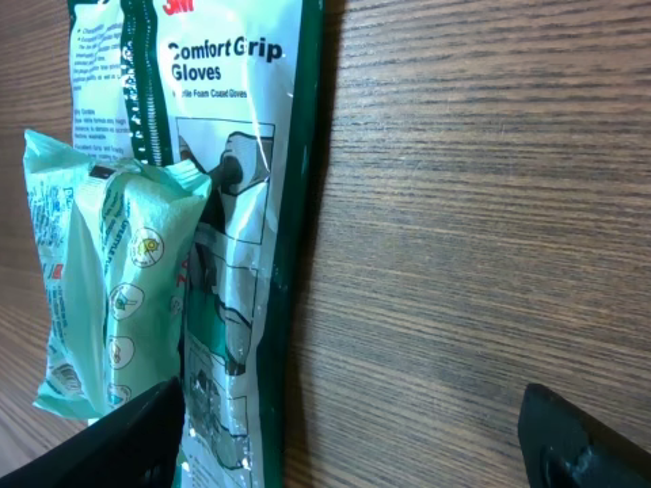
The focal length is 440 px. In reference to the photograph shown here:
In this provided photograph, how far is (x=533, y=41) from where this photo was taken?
10.3 centimetres

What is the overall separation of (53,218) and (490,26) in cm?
15.2

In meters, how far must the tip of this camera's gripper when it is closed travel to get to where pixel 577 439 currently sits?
0.044

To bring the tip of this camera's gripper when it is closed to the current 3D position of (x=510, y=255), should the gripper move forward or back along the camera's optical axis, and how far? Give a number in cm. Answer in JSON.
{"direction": "forward", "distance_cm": 2.0}

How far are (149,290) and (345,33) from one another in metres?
0.103

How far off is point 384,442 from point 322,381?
0.030 metres

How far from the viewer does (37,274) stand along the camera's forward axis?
0.934ft

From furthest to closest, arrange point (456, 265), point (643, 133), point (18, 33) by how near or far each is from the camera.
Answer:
point (18, 33) → point (456, 265) → point (643, 133)

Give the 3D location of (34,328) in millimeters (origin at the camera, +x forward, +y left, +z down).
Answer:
(302, 193, 56)

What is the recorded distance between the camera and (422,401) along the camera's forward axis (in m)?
0.138

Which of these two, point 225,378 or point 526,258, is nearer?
point 526,258

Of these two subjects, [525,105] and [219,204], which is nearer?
[525,105]

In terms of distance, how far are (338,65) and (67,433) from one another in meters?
0.304

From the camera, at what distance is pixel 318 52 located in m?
0.135

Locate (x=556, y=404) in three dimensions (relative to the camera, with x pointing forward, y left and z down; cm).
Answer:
(7.8, -4.2, 2.9)

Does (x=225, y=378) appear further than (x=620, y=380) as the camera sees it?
Yes

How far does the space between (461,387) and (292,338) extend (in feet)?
0.213

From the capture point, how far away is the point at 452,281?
4.95 inches

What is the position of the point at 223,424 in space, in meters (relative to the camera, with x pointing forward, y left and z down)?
(0.165, 0.038, 0.067)

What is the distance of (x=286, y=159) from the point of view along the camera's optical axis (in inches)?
5.47

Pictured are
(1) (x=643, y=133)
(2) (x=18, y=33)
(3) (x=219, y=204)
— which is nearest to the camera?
(1) (x=643, y=133)

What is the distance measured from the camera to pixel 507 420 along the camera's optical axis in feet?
0.403

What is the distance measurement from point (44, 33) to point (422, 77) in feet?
0.694

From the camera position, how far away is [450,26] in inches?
4.49

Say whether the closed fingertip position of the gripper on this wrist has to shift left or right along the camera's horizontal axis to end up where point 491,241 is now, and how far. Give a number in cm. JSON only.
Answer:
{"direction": "right", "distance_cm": 4.0}

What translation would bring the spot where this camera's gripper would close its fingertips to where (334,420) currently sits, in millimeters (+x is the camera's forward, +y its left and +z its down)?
(66, 2, 30)

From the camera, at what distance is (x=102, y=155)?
19.1cm
